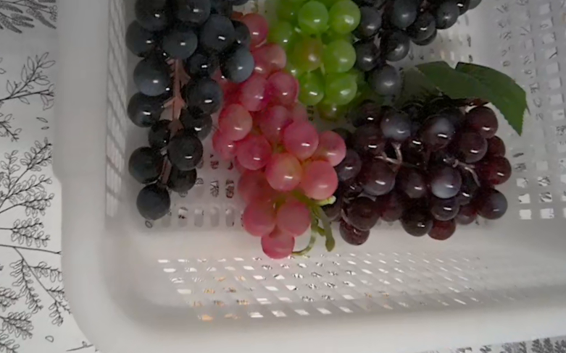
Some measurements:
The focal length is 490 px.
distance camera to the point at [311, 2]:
28.4 centimetres.
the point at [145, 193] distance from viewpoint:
25.0 centimetres.
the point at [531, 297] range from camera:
26.1 centimetres.
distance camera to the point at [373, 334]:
20.6 centimetres.
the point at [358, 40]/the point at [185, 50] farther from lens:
The point at [358, 40].
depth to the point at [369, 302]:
22.7 centimetres.
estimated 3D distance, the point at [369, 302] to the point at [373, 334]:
2.2 centimetres.
